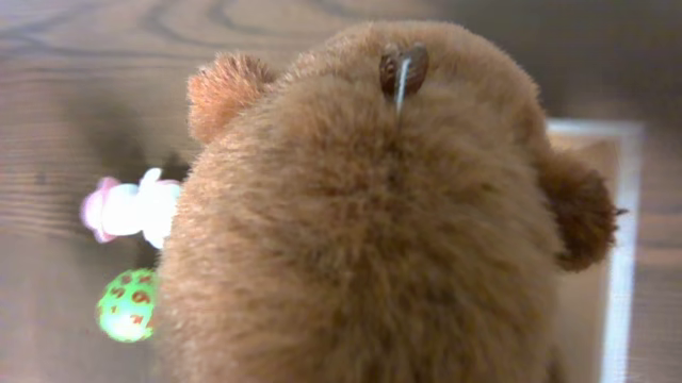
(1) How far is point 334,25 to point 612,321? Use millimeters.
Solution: 336
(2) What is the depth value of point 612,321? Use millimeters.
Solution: 253
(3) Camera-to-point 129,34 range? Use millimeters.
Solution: 396
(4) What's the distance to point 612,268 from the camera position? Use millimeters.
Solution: 255
